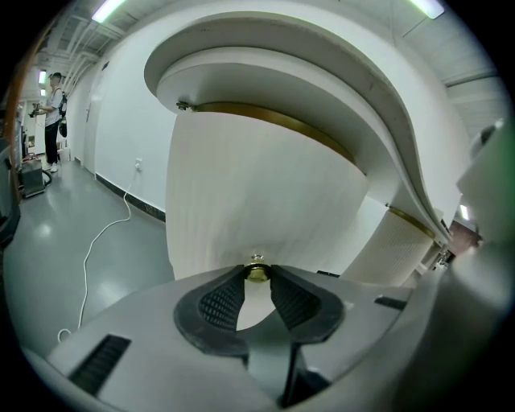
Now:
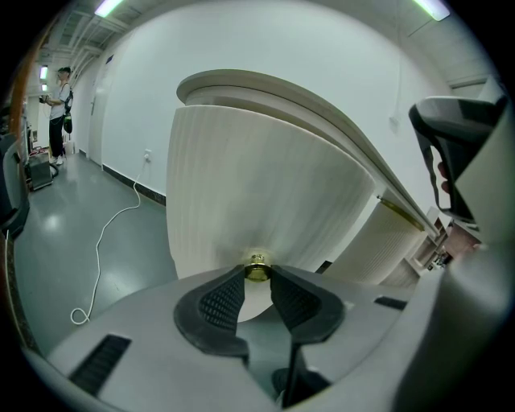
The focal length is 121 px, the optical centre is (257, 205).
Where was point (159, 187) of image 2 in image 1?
[150, 198]
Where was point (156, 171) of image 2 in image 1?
[147, 182]
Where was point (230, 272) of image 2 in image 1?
on the gripper
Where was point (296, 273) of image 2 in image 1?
on the gripper
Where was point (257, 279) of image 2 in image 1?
on the gripper
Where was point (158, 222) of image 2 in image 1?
[150, 236]
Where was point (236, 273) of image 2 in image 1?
on the gripper
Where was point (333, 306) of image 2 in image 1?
on the gripper
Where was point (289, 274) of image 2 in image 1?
on the gripper
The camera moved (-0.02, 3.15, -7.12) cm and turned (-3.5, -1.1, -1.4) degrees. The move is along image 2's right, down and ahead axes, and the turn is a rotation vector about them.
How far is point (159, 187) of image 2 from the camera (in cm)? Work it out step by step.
Match in image 1: (150, 198)
Lens distortion: too large to triangulate
Depth ≈ 91.2 cm
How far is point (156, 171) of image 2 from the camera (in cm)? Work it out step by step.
Match in image 1: (147, 182)
Lens distortion: too large to triangulate
Depth ≈ 85.8 cm
